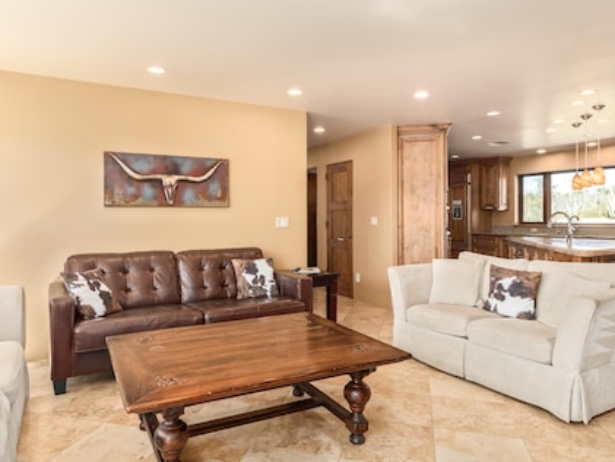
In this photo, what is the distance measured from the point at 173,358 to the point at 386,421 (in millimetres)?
1291

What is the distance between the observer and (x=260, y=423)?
253 cm

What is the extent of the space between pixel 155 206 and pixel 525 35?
336 cm

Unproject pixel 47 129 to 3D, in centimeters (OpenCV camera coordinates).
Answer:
(-227, -89, 361)

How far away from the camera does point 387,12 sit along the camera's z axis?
2.43m

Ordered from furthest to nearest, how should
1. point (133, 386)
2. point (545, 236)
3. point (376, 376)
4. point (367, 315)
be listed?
point (545, 236) > point (367, 315) > point (376, 376) > point (133, 386)

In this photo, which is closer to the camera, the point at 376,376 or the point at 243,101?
the point at 376,376

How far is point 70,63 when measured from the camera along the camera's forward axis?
3258mm

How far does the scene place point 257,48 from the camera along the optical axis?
298 cm

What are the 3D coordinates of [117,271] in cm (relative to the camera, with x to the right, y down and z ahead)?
(-160, 33, 354)

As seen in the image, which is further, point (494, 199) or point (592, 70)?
point (494, 199)

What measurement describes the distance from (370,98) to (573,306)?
8.64ft

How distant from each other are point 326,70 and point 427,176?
8.35 feet

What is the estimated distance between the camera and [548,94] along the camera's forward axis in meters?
4.09

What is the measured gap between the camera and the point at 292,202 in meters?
4.84

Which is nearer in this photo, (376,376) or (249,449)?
(249,449)

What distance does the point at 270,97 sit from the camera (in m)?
4.24

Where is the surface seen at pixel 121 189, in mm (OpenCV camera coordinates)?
(-1742, -393, 3912)

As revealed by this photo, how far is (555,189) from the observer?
795 centimetres

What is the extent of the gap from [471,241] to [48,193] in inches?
296

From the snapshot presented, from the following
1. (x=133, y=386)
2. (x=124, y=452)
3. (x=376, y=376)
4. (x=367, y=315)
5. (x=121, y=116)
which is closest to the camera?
(x=133, y=386)

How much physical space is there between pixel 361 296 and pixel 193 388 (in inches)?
179

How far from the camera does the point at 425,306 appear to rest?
3589 millimetres
